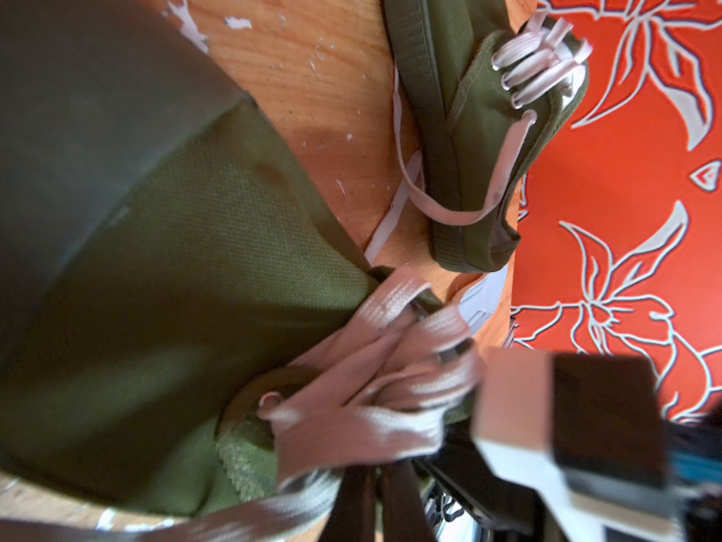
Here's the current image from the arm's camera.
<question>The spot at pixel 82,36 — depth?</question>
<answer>Depth: 6 cm.</answer>
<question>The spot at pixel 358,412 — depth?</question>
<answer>Depth: 9 cm.</answer>
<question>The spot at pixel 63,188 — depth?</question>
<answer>Depth: 6 cm.</answer>
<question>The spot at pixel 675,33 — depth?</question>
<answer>Depth: 42 cm.</answer>
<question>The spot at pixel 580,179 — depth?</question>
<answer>Depth: 54 cm.</answer>
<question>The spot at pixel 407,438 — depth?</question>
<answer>Depth: 8 cm.</answer>
